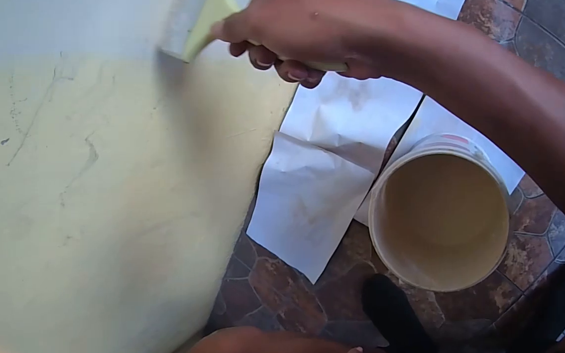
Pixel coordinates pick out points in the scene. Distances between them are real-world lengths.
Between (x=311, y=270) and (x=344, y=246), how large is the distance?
0.104 meters

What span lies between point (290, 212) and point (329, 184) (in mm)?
122

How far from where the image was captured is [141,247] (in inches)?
17.54

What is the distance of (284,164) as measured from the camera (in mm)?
609

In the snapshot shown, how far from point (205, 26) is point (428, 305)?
60.5 cm

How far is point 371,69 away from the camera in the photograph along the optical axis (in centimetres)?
17.4

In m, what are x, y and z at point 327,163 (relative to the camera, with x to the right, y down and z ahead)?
(0.084, -0.025, 0.565)

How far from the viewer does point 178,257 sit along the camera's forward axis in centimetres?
56.9

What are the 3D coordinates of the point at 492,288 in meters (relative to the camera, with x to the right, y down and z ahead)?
(0.403, 0.195, 0.445)

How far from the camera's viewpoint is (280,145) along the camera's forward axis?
614mm

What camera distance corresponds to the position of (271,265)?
0.730 m

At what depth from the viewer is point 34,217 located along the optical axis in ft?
0.835

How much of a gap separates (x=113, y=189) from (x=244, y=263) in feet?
1.660

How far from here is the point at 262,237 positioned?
715mm

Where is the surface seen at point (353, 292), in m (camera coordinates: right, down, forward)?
(0.158, 0.247, 0.616)

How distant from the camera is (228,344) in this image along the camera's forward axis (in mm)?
321
